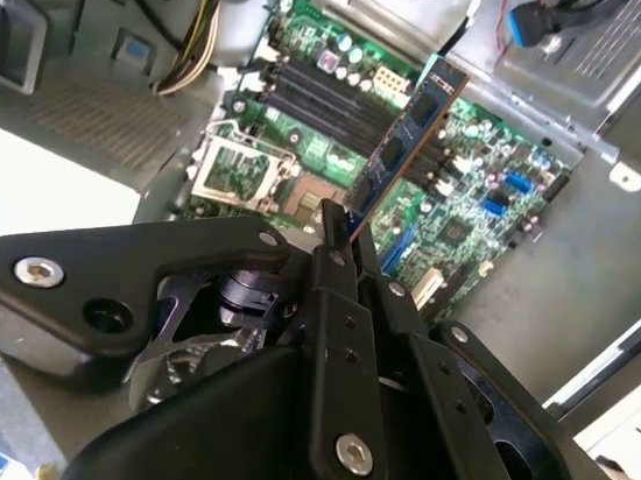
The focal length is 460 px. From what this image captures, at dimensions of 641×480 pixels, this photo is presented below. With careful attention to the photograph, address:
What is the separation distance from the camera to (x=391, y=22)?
30.7 centimetres

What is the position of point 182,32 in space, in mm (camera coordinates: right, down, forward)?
(-92, -138, 306)

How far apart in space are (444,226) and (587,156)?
0.381 feet

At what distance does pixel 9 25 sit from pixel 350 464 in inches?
7.59

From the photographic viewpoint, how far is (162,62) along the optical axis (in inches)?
12.41

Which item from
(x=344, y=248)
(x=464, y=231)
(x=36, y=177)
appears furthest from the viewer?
(x=464, y=231)

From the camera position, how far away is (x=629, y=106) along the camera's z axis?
0.328 metres

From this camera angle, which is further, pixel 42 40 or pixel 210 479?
pixel 42 40

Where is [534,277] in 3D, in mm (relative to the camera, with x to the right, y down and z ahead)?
(158, 28, 338)

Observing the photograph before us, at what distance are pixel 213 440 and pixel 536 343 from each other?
297 millimetres

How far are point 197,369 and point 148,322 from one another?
24.3 cm

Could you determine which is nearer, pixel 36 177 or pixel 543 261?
pixel 36 177

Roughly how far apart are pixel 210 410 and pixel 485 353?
7.5cm

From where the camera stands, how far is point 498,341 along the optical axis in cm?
34.4

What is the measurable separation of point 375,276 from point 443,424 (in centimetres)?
5.7

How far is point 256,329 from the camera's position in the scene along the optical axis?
0.372ft

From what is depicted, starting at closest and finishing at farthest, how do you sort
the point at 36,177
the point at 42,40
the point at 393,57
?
1. the point at 42,40
2. the point at 36,177
3. the point at 393,57

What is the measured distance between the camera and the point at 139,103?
0.277m

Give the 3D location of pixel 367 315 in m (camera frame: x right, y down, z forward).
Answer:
(0.010, 0.016, 0.099)

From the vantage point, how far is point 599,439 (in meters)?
0.234

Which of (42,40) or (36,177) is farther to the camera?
(36,177)

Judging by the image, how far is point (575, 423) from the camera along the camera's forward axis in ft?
0.797

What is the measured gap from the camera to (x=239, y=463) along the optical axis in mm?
61
